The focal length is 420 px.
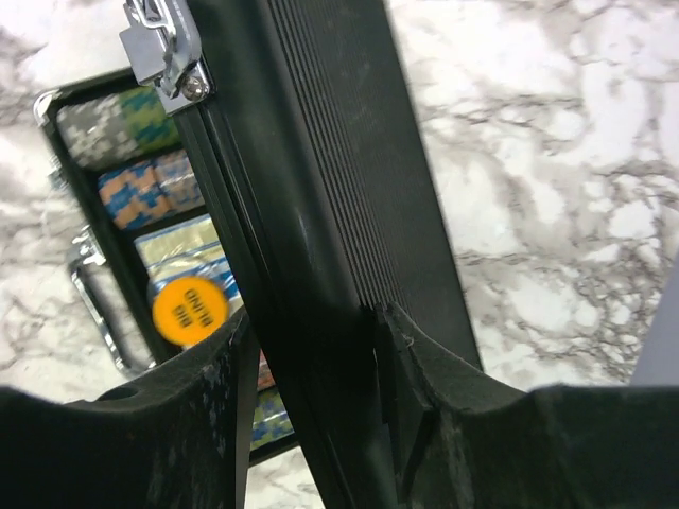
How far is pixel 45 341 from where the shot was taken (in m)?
0.308

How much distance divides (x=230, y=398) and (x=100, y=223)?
230 millimetres

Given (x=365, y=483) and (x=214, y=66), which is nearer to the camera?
(x=214, y=66)

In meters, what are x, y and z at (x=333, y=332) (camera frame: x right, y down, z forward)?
(-0.003, 0.022, 0.125)

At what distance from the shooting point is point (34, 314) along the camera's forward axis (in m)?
0.303

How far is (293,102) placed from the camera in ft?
0.375

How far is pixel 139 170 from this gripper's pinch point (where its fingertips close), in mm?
184

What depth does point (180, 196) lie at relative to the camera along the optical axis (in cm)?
27.0

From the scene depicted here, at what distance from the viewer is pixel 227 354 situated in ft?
0.320

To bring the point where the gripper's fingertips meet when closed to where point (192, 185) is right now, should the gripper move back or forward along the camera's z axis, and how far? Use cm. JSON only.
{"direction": "forward", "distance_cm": 12.0}

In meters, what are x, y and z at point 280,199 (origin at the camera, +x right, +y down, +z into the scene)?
(-0.017, -0.015, 0.112)

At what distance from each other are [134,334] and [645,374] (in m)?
0.514

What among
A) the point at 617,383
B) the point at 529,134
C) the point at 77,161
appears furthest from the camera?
the point at 617,383

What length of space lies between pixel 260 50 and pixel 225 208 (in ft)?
0.135

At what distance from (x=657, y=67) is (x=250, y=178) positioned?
0.452 meters

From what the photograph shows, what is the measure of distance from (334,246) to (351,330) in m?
0.027

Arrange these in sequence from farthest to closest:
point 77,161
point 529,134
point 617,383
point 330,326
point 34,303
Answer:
point 617,383 → point 529,134 → point 34,303 → point 77,161 → point 330,326

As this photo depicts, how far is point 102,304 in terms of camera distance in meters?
0.310

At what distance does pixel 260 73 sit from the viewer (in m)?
0.105

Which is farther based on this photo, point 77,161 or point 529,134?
point 529,134

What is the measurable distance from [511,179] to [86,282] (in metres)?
0.358

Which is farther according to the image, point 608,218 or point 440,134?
point 608,218

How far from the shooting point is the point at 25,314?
30.2 cm

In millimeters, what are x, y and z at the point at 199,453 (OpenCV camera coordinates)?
(-24, 33, 70)

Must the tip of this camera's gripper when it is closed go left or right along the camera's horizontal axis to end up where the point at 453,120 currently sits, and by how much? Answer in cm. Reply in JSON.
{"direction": "right", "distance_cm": 9.9}

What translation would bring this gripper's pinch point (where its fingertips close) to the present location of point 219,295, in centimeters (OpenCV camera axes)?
(-8.1, 0.7, 14.3)

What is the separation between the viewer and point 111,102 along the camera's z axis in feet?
0.826
